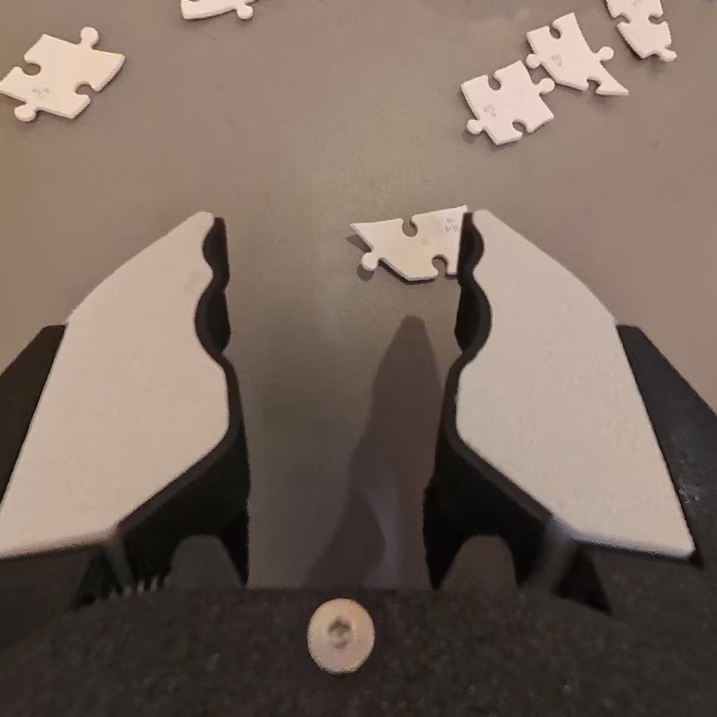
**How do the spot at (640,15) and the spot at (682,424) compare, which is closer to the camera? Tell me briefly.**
The spot at (682,424), it seems.

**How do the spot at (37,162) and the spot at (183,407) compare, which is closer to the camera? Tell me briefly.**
The spot at (183,407), it seems.

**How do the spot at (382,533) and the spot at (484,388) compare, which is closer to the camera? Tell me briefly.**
The spot at (484,388), it seems.

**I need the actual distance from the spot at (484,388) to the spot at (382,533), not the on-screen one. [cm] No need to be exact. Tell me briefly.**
Best guess: 9cm.

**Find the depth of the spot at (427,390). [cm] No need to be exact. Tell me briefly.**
Roughly 17cm from the viewpoint.

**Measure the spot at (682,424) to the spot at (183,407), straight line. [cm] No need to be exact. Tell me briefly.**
approx 7cm

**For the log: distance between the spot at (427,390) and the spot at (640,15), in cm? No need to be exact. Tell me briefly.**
I'd say 18cm.

